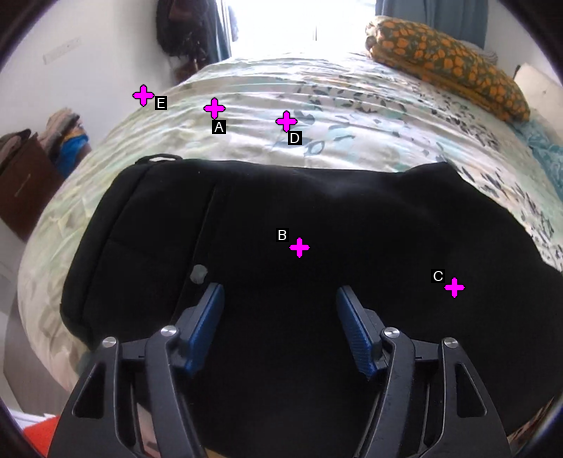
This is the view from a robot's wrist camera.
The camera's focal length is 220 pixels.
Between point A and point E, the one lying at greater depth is point E.
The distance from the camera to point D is 271 mm.
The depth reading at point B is 130 mm.
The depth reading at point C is 114 mm.
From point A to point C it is 402 mm.
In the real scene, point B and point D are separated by 215 mm, point to point.
